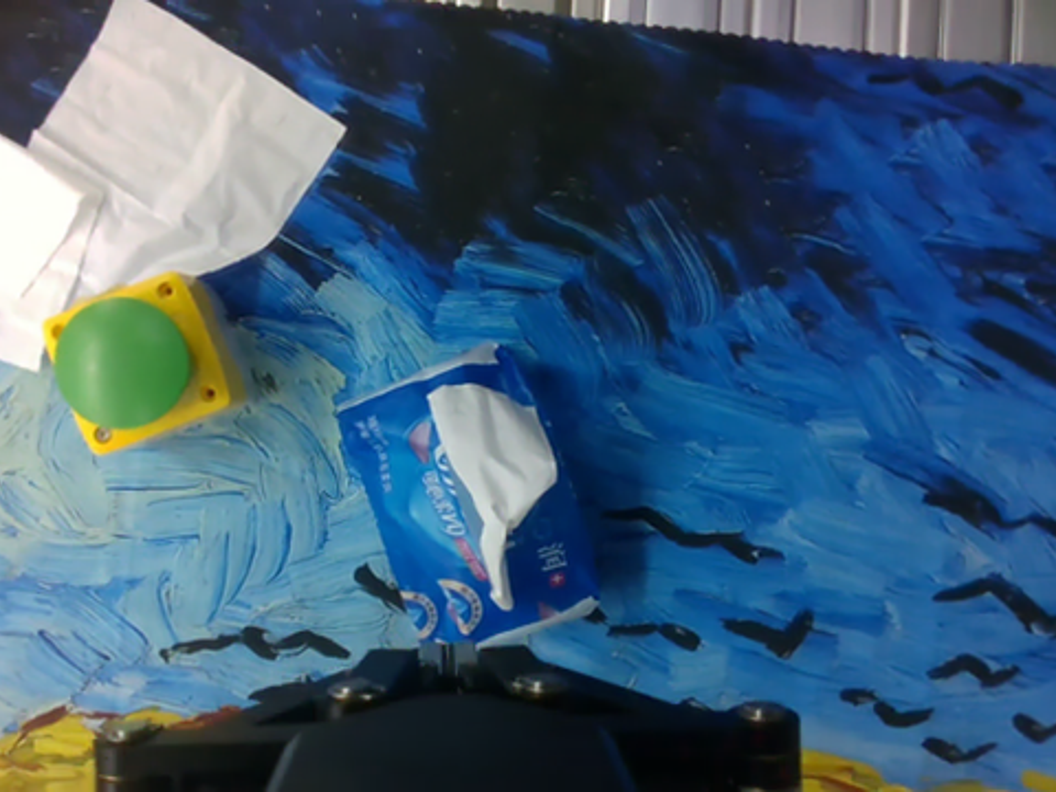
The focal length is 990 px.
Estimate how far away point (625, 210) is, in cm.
53.2
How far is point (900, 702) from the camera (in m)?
0.528
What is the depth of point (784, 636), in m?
0.529
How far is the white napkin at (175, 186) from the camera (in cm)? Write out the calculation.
Real size ≈ 13.4 cm
Opposite edges: (52, 110), (265, 243)
Apparent size = √((265 - 52)² + (243 - 110)²) = 251 px
Depth = focal length · real size / apparent size = 990 · 13.4 / 251 = 52.9 cm
